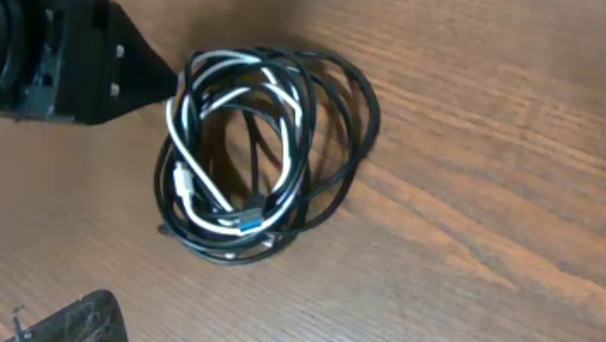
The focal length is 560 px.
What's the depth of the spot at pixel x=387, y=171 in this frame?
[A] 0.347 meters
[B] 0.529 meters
[A] 0.347 meters

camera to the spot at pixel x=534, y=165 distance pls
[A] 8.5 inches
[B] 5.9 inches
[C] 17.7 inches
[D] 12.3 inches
[D] 12.3 inches

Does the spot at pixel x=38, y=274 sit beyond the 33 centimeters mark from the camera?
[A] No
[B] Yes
[B] Yes

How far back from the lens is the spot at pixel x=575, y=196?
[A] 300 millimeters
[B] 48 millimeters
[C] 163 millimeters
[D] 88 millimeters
[A] 300 millimeters

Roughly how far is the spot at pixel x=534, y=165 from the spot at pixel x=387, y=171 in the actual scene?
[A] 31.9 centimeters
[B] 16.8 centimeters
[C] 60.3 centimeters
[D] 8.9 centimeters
[D] 8.9 centimeters

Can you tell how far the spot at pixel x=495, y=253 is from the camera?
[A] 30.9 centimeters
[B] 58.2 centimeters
[A] 30.9 centimeters

